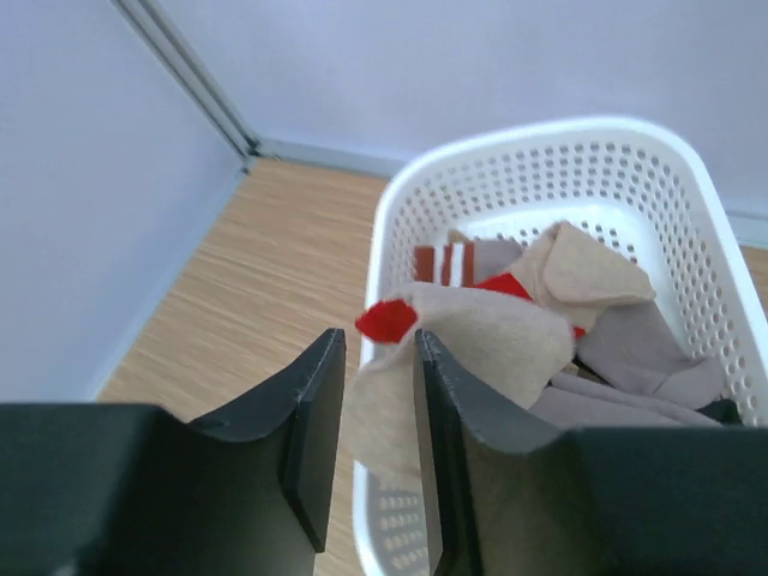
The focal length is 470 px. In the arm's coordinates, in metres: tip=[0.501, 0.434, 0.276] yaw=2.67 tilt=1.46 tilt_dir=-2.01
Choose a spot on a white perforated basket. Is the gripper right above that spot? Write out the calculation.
White perforated basket: at (622, 179)
Going straight down, the gripper lands at: (491, 484)
Offset right in the picture ≈ 0.139 m
Offset up in the picture ≈ 0.218 m
Picture right, in the arm's axes = (cos(yaw), sin(yaw)) = (cos(2.67), sin(2.67)) = (-0.891, 0.454)
Picture up, in the arm's axes = (-sin(yaw), cos(yaw)) = (-0.454, -0.891)
Move = offset right × picture right + offset up × picture up = 0.139 × (-0.891, 0.454) + 0.218 × (-0.454, -0.891) = (-0.223, -0.131) m
Goal = tip + move = (0.501, 0.434) + (-0.223, -0.131) = (0.278, 0.303) m
Distance to move = √((-0.223)² + (-0.131)²) = 0.259 m
Lined up (within 0.02 m)? 0.259 ≥ 0.02, so no
